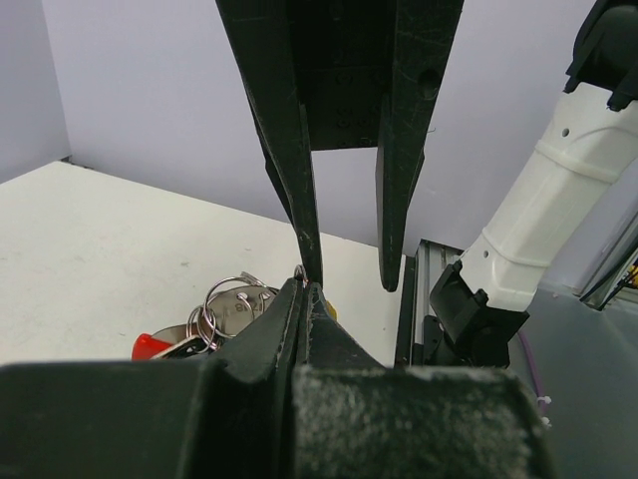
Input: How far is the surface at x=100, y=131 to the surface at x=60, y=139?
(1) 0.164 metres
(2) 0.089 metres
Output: (2)
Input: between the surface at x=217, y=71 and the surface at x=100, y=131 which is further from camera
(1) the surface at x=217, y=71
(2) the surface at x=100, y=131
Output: (2)
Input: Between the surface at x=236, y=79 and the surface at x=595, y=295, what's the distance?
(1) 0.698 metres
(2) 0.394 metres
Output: (1)
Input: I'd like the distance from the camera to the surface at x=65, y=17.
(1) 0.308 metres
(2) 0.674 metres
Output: (2)
